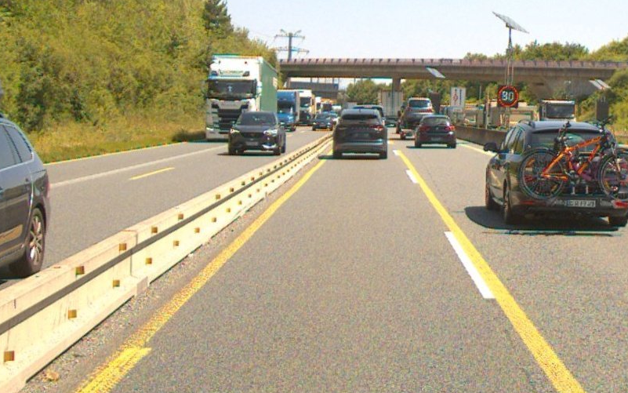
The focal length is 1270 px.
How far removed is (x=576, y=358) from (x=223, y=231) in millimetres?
8357

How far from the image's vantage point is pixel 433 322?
929cm

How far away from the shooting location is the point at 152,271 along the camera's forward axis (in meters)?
11.3

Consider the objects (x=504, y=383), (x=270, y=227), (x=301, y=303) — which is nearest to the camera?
(x=504, y=383)

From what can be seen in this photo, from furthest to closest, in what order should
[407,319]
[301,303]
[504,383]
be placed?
[301,303] → [407,319] → [504,383]

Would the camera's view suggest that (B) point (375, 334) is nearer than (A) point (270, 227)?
Yes

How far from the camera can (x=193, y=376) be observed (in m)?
7.47

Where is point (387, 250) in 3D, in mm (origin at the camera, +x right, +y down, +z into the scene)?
(827, 570, 14168)

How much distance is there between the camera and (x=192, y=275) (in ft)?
39.5

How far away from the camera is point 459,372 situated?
7568 mm

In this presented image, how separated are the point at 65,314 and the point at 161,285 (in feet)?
10.0

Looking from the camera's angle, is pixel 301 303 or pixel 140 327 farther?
pixel 301 303

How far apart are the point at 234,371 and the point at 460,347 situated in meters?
1.59

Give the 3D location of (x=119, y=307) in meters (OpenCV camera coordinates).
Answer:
(-1.44, 0.79, 9.67)

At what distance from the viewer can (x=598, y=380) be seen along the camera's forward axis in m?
7.51

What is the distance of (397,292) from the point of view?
10.9 m

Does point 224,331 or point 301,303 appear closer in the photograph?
point 224,331

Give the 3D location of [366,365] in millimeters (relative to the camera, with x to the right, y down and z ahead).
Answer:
(326, 984, 7822)

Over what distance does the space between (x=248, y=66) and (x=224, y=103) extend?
217 cm

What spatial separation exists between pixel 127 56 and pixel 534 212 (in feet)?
173

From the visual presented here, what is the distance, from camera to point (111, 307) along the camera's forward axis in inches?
364

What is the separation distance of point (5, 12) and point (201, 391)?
47165 millimetres

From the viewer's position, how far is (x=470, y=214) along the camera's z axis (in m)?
19.2
